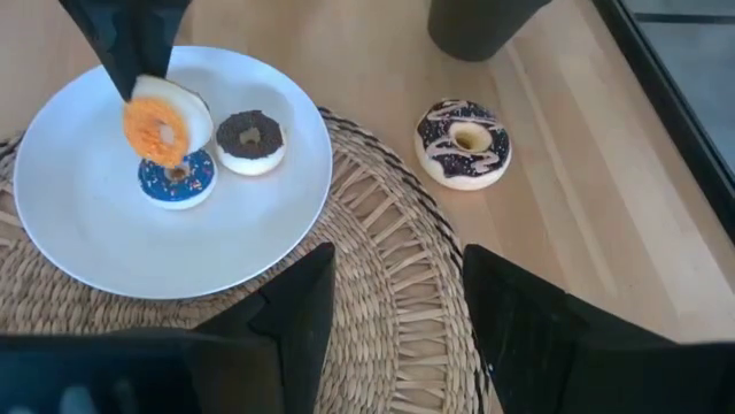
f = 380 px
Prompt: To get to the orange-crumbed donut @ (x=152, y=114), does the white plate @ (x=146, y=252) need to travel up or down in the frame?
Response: up

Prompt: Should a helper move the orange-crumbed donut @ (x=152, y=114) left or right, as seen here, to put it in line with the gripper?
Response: right

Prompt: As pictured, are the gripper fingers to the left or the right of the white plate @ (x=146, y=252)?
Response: right

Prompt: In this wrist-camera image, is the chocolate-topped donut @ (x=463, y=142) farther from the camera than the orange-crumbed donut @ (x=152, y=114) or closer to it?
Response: farther

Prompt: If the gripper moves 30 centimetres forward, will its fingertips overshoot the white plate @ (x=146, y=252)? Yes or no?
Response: yes

